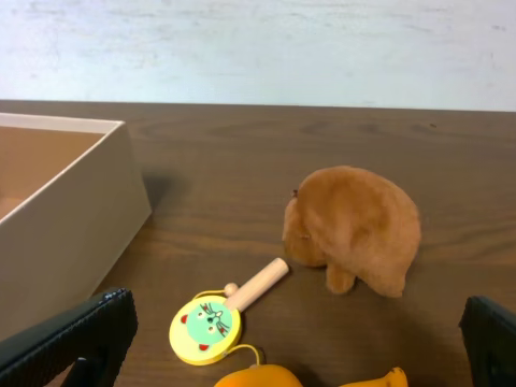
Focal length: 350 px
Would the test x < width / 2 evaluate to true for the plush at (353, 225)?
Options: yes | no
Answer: no
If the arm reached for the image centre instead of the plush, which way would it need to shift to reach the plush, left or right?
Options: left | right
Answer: right
